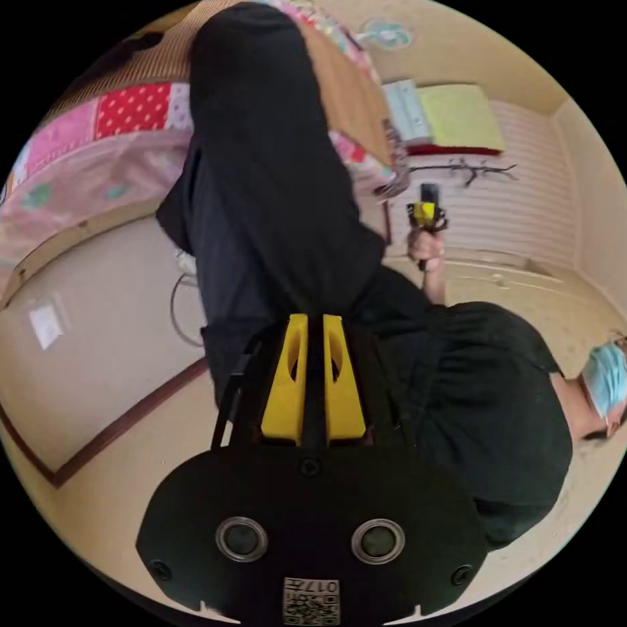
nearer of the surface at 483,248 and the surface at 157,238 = surface at 157,238
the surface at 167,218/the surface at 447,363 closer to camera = surface at 447,363
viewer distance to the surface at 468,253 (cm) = 200.2
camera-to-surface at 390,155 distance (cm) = 83.3
